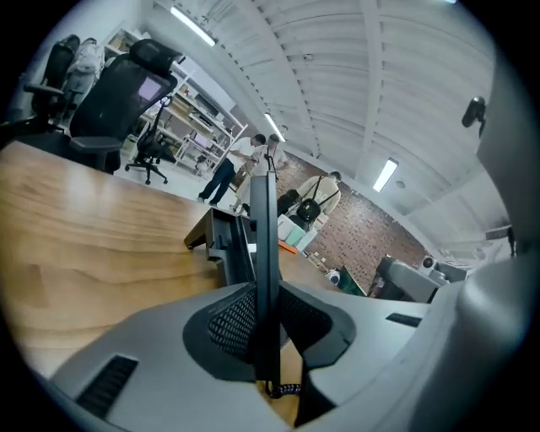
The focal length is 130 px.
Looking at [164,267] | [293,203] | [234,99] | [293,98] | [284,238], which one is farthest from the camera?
[234,99]

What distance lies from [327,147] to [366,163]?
3.744ft

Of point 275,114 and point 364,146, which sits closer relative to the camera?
point 364,146

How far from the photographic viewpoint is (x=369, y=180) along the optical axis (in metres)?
2.816

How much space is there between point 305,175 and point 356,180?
1510mm

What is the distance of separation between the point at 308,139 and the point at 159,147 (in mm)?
3597

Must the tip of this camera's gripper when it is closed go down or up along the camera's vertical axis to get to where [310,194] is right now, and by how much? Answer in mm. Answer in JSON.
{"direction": "up", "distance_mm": 284}

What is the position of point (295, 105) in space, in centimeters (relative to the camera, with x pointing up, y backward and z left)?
(249.4, -240.9, -57.3)

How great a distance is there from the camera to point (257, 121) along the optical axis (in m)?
3.754

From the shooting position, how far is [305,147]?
3880 mm

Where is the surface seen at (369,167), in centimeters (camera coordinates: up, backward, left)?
(107.8, -246.5, -233.7)

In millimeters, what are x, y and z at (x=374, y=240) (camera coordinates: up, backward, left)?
(-674, -2615, -2561)

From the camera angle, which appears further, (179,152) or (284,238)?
(179,152)

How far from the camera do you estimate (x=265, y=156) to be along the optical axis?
2269mm

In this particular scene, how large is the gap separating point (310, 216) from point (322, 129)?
2479 millimetres

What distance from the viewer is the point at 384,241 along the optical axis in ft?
8.166

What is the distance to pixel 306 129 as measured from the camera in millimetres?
2860

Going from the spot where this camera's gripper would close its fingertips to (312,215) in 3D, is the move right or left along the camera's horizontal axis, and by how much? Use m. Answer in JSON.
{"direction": "right", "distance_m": 0.477}

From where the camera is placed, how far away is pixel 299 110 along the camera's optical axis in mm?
2363

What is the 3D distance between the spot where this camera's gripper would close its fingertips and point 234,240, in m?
0.087

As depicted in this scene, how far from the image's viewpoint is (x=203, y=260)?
19.8 centimetres

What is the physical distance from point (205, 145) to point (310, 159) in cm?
307.3

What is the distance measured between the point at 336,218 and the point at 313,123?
8.109 ft

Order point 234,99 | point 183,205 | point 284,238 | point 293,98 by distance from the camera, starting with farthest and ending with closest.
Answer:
1. point 234,99
2. point 293,98
3. point 284,238
4. point 183,205

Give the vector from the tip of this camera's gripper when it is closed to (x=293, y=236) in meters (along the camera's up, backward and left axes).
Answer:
(-0.057, -0.470, -0.095)

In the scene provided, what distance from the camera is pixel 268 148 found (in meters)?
2.224

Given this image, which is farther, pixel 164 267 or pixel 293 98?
pixel 293 98
